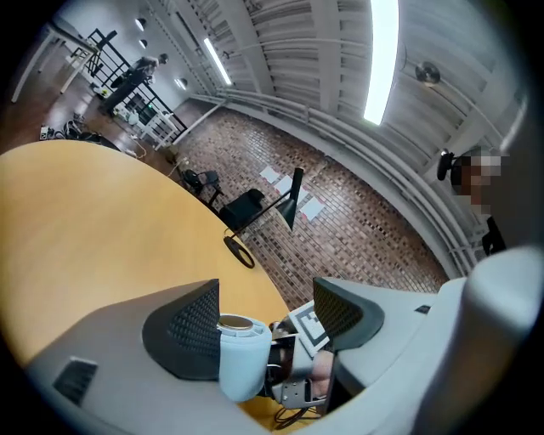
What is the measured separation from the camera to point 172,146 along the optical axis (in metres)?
3.014

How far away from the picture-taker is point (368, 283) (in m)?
1.238

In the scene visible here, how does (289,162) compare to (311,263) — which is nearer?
(311,263)

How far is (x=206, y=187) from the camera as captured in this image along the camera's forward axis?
7.623 ft

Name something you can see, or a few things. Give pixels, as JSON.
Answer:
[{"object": "small pale blue fan", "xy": [245, 361]}]

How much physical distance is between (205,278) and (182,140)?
15.569ft

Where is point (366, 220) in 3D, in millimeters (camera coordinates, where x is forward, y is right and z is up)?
(1458, 1302, -95)

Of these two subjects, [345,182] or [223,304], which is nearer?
[223,304]

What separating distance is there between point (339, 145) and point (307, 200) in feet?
3.832

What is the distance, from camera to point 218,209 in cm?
210.4

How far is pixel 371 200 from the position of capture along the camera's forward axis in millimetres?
1502

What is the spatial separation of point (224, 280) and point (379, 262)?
1827 mm

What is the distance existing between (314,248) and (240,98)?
156.80 inches

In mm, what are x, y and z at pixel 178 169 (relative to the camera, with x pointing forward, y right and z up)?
(2828, -2286, 1126)

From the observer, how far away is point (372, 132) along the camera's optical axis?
1.413 m

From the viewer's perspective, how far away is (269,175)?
2.037m

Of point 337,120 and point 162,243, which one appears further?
point 337,120

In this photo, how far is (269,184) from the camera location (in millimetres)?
1985
